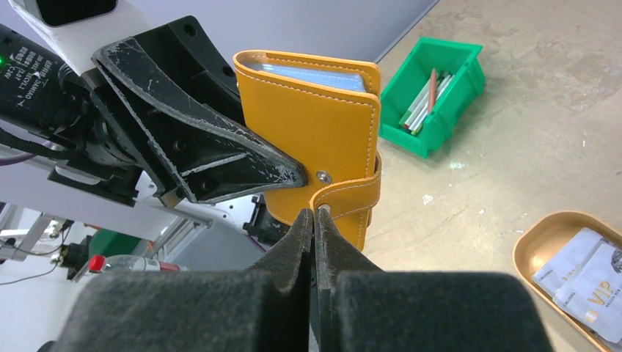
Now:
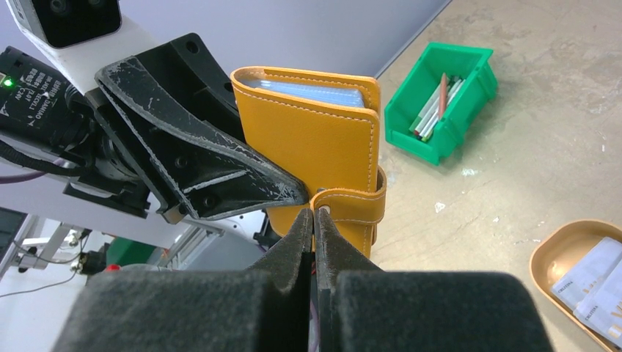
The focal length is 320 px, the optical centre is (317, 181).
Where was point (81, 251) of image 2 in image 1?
[62, 243]
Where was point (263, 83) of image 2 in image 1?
[265, 66]
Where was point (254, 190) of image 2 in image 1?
[254, 173]
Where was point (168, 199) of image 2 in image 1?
[165, 183]
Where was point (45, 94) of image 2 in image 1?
[36, 74]
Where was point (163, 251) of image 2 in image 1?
[148, 243]
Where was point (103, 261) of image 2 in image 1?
[86, 254]
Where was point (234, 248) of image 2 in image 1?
[222, 240]
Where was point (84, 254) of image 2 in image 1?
[65, 246]
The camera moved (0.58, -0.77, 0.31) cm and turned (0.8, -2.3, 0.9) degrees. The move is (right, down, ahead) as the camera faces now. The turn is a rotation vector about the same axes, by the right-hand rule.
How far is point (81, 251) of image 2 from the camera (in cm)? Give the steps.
In image 1: (62, 243)
Lens distortion: small
Without the rotation = (62, 243) rotated by (-0.8, 2.3, -0.9) degrees = (83, 249)
Shift in x = 83 - 81 = 2 px, too small to triangulate
Estimated depth ≈ 141.4 cm
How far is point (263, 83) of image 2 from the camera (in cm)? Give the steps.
In image 1: (265, 66)
Lens distortion: small
Without the rotation = (265, 66) rotated by (-0.8, 2.3, -0.9) degrees = (277, 72)
Shift in x = 277 - 263 = 14 px
Pixels from centre = 277 - 317 = -40 px
Depth = (focal length · move right - pixels from centre · move ahead) / shift = (320 · 0.58 - (-40) · 0.31) / 14 = (185.6 - (-12.4)) / 14 = 198 / 14 = 14.1 cm
